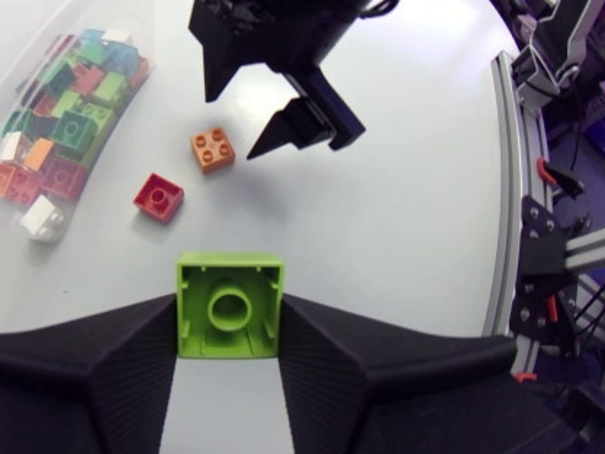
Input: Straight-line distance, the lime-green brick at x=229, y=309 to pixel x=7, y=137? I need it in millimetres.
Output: About 157 mm apart.
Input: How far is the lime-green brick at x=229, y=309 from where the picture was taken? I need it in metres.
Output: About 0.093 m.
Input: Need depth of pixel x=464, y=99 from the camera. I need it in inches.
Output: It's 15.9 in away.
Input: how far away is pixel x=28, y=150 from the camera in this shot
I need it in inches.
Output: Its depth is about 5.8 in.
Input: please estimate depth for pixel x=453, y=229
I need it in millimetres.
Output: Maybe 342 mm.
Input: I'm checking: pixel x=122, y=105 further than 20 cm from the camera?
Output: Yep.
